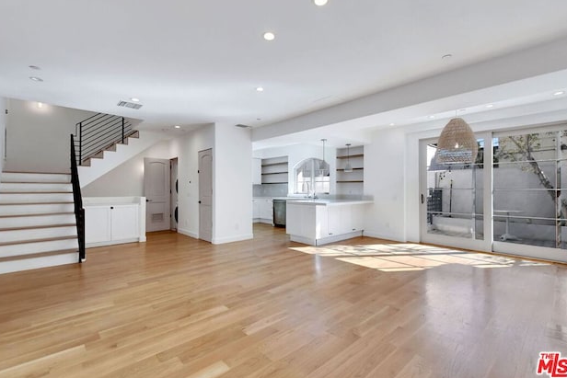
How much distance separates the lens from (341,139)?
256 inches

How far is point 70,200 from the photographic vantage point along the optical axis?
17.9 feet

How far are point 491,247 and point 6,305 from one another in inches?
292

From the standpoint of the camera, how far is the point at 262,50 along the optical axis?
2.91 metres

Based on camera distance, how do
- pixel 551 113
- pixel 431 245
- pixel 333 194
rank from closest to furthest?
pixel 551 113, pixel 431 245, pixel 333 194

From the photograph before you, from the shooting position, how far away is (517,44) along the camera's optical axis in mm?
2771

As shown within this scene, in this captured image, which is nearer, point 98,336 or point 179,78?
point 98,336

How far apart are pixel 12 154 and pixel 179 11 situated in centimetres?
735

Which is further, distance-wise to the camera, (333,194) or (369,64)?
(333,194)

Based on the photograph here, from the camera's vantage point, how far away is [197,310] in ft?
9.18

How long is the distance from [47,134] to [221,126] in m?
4.84

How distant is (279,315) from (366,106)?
11.1 ft

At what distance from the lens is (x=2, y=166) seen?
570 centimetres

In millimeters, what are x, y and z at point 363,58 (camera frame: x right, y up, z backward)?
(914, 1499, -3082)

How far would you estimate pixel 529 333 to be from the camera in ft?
7.68

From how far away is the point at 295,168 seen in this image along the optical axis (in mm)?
9226

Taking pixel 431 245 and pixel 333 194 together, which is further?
pixel 333 194

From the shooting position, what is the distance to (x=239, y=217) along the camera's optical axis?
6559 millimetres

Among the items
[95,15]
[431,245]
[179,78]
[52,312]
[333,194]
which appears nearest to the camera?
[95,15]

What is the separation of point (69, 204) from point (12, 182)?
51.3 inches

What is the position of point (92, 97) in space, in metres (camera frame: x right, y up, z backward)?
(-3.12, 1.49, -4.45)

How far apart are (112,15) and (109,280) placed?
3.17 metres

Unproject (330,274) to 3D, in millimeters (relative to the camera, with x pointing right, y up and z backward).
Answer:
(689, -1241, -3925)
